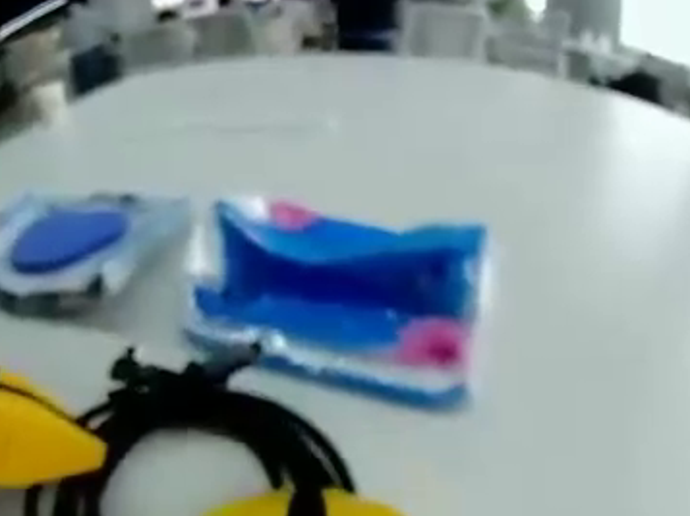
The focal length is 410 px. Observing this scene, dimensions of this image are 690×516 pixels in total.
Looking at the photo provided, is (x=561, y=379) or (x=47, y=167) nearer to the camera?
(x=561, y=379)

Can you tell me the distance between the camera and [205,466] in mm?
127

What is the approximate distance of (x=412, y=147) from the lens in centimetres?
36.7

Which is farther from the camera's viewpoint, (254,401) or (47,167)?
(47,167)

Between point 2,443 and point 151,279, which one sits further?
point 151,279

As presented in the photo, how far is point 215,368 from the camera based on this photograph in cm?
14.5

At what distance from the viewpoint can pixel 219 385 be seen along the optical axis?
14.7cm

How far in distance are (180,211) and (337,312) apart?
0.455ft

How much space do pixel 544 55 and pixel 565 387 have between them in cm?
313.9

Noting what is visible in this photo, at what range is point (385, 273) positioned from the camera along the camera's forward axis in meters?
0.179

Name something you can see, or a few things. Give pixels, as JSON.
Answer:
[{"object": "cable", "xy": [184, 439]}]

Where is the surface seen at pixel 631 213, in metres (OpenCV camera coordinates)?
(0.241, -0.045, 0.285)

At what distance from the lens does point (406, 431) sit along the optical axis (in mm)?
140

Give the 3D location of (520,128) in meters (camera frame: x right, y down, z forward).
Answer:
(0.208, -0.156, 0.438)

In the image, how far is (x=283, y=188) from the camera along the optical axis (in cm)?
30.2

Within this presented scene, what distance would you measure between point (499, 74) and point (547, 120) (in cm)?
32.9

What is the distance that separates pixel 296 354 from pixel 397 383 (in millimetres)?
42

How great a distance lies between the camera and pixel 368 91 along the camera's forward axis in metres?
0.560
